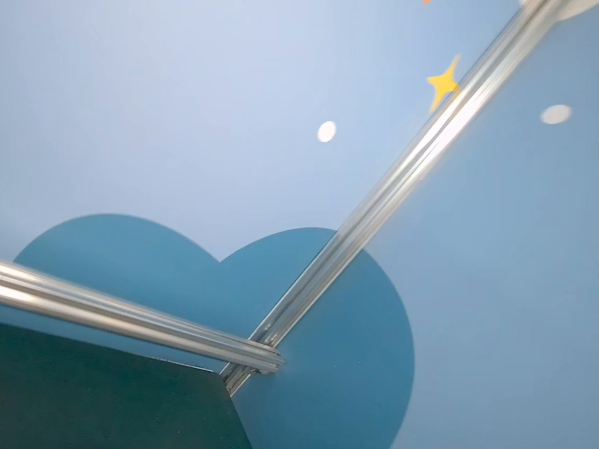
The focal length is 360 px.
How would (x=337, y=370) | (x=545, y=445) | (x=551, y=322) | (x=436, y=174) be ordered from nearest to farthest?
(x=545, y=445) < (x=551, y=322) < (x=337, y=370) < (x=436, y=174)

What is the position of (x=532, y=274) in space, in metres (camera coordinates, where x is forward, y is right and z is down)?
(0.486, 0.265, 0.061)

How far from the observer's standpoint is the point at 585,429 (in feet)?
1.322

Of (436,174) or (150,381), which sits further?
(436,174)

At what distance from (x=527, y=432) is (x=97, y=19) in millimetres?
574

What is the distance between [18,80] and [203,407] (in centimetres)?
45.0

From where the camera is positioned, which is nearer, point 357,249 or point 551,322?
point 551,322

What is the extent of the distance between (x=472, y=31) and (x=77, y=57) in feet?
1.624

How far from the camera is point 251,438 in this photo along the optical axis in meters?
0.573

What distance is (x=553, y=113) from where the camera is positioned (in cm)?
55.4

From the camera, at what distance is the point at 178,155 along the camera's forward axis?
0.395 metres

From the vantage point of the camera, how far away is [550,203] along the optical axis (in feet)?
1.677

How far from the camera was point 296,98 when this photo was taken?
0.451m

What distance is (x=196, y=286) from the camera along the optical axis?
494mm

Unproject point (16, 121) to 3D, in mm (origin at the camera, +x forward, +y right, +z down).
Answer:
(291, -259, -90)

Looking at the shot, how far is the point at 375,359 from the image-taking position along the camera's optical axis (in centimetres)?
53.2

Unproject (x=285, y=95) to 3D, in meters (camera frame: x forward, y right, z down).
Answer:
(0.442, -0.022, -0.136)

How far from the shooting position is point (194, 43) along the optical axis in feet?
1.172

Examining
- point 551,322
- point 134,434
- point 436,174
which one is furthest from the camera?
point 436,174

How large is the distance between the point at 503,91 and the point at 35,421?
0.711 meters

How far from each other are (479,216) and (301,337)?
0.996 ft

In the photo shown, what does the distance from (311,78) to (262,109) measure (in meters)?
0.068
